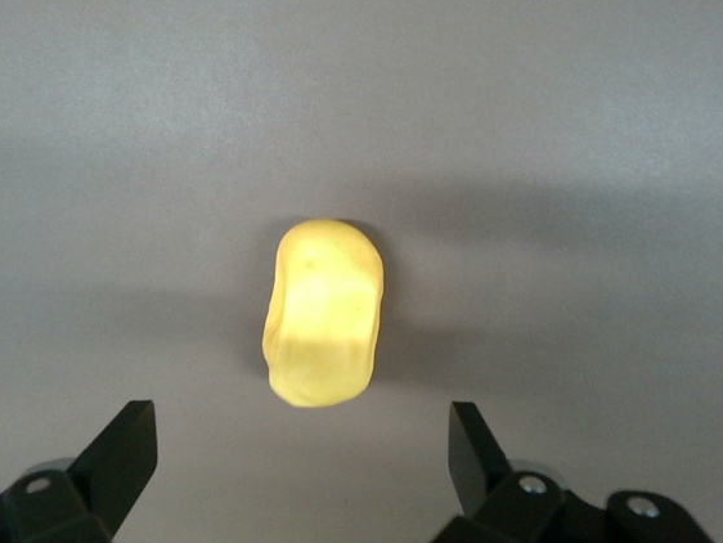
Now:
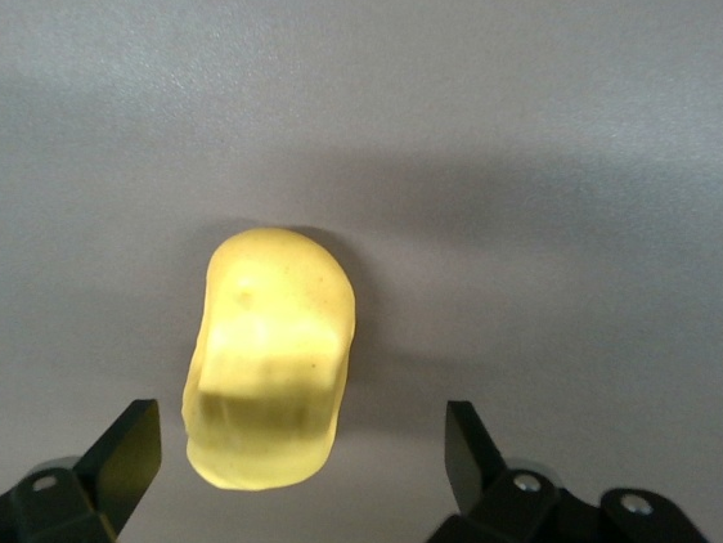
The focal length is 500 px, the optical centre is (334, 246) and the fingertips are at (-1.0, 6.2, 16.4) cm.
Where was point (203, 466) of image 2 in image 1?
[283, 388]
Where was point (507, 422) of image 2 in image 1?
[516, 385]
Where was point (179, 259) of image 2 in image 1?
[251, 248]
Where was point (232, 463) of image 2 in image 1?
[303, 385]
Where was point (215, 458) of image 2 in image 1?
[291, 381]
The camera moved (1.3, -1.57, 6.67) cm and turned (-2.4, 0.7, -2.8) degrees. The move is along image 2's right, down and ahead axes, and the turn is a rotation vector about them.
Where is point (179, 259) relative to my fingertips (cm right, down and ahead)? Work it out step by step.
In image 1: (251, 248)
Lens distortion: small
Corrected for the turn = (251, 248) rotated by (2.4, -0.7, 2.8) degrees = (245, 223)
Disparity in x = 245 - 179 = 66 px
Pixels from centre = 245 - 334 = -89 px
Depth = (focal length * move right - pixels from centre * move ahead) / disparity = (500 * 1.3 - (-89) * 6.67) / 66 = (650 - (-593.63)) / 66 = 1243.63 / 66 = 18.8 cm
Right of the camera = (x - centre x) * depth / focal length = (179 - 334) * 18.8 / 500 = -5.8 cm
Down from the camera = (y - centre y) * depth / focal length = (259 - 246) * 18.8 / 500 = 0.5 cm
From the fingertips = (right, down, depth) - fingertips = (-5.8, 0.5, 18.8) - (-1.0, 6.2, 16.4) = (-4.8, -5.7, 2.4) cm
Between the fingers? no
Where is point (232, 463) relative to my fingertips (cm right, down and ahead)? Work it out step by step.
In image 1: (303, 385)
Lens distortion: small
Corrected for the turn = (303, 385) rotated by (2.4, -0.7, 2.8) degrees = (291, 361)
Disparity in y = 361 - 463 = -102 px
Pixels from centre = 361 - 246 = 115 px
Depth = (focal length * move down - pixels from centre * move ahead) / disparity = (500 * (-1.57) - 115 * 6.67) / (-102) = (-785 - 767.05) / (-102) = -1552.05 / (-102) = 15.2 cm
Right of the camera = (x - centre x) * depth / focal length = (232 - 334) * 15.2 / 500 = -3.1 cm
Down from the camera = (y - centre y) * depth / focal length = (463 - 246) * 15.2 / 500 = 6.6 cm
From the fingertips = (right, down, depth) - fingertips = (-3.1, 6.6, 15.2) - (-1.0, 6.2, 16.4) = (-2.1, 0.4, -1.2) cm
Between the fingers? maybe
